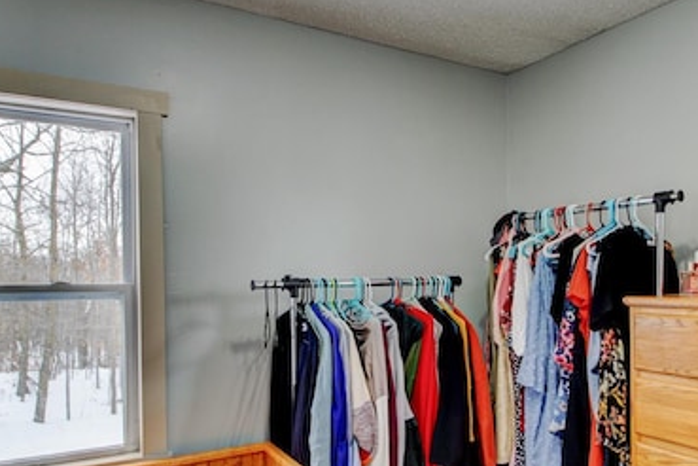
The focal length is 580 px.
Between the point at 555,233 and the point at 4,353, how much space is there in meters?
2.25

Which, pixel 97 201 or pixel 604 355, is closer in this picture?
pixel 604 355

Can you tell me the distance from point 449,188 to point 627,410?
1.55m

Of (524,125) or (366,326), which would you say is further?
(524,125)

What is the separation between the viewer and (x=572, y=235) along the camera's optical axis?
2.35 metres

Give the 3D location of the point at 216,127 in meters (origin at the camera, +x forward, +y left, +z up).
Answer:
(2.62, 0.56, 0.44)

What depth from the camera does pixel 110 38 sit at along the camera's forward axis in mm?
2467

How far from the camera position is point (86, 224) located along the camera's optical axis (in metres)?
2.43

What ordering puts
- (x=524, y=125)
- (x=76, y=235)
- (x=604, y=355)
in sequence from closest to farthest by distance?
(x=604, y=355), (x=76, y=235), (x=524, y=125)

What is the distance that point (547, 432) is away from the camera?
2.25m

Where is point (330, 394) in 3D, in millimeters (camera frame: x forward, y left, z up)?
(2196, 69, -622)

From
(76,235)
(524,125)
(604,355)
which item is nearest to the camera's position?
(604,355)

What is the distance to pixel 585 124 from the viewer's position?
9.43 ft

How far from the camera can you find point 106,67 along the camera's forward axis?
245 cm

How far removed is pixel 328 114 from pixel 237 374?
128 centimetres

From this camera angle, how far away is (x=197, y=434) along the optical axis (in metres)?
2.46

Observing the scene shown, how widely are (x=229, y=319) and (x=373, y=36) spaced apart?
1.52 meters

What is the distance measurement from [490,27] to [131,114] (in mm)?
1643

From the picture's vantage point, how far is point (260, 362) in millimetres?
2603

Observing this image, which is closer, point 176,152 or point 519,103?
point 176,152

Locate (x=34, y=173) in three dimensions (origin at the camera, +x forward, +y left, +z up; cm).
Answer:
(237, 118, 21)

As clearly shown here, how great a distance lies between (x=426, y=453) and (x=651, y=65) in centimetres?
197

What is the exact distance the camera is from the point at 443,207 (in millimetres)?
3150
